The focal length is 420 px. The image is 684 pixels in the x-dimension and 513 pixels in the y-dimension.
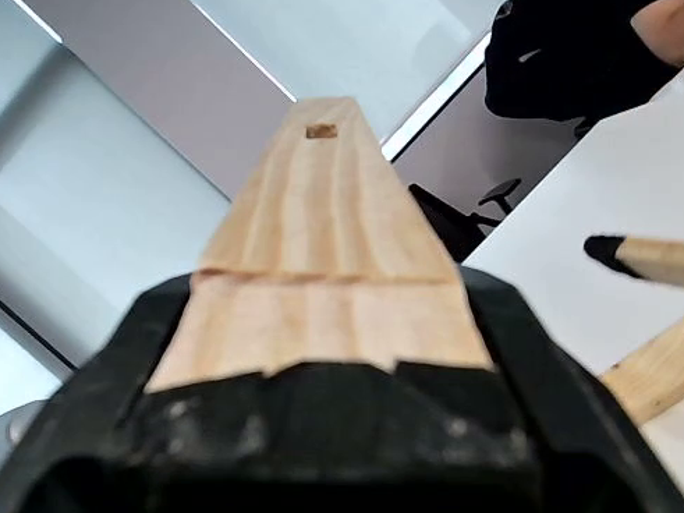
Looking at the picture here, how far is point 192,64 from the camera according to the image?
150.7cm

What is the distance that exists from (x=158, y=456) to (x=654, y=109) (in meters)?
0.824

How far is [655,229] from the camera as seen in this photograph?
0.447 meters

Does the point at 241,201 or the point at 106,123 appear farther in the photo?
the point at 106,123

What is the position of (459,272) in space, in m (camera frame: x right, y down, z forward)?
(0.024, 0.003, 0.089)

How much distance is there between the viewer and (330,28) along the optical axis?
173.0 cm

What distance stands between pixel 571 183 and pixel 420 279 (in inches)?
28.06

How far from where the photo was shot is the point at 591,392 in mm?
66

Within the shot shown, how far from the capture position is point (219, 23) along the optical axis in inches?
66.57

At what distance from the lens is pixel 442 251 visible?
9.2 centimetres

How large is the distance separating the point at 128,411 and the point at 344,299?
0.040 m

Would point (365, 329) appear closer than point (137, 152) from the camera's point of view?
Yes

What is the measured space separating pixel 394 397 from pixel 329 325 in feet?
0.060

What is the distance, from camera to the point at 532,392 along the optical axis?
65mm

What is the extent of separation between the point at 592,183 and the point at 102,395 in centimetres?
71.0

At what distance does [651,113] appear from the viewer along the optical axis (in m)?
0.665

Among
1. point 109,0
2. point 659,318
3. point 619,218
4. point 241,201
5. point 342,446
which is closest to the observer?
point 342,446

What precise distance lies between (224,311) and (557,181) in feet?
2.582

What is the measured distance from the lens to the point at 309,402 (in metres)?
0.059

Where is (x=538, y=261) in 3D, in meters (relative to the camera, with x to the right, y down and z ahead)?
(0.261, 0.007, 0.587)

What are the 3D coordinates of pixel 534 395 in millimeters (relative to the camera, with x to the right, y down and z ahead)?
(28, 20, 64)

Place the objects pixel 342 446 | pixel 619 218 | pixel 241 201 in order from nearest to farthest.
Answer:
pixel 342 446 → pixel 241 201 → pixel 619 218

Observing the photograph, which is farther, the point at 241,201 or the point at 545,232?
the point at 545,232
